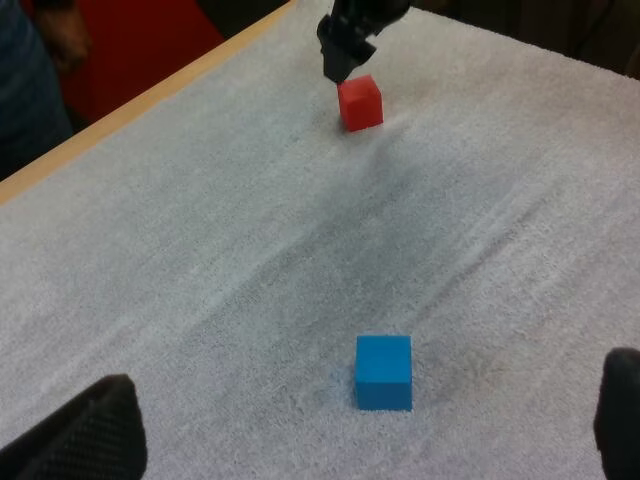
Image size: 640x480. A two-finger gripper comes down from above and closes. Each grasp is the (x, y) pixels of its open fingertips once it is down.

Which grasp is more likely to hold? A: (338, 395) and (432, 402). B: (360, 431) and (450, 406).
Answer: A

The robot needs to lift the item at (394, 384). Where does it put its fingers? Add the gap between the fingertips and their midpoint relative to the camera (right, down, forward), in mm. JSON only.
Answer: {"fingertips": [[344, 379], [427, 380]], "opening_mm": 61, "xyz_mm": [40, 96, 453]}

